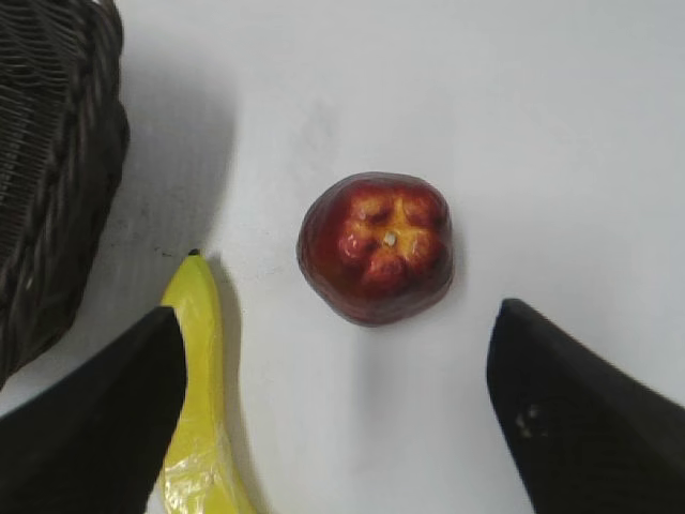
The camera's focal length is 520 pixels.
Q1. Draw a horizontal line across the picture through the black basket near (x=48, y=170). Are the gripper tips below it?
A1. Yes.

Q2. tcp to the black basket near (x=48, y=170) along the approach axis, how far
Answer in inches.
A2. 2.5 in forward.

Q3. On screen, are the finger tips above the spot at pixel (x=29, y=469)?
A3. Yes.

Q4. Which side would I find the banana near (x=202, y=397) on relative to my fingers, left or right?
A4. It's left for the banana near (x=202, y=397).

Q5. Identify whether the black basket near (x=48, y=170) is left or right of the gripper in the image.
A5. The answer is left.

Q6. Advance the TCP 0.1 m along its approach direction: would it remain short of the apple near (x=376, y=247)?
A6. no

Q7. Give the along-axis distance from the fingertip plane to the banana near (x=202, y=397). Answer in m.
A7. It's 0.085 m.

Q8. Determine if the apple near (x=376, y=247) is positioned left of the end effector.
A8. no

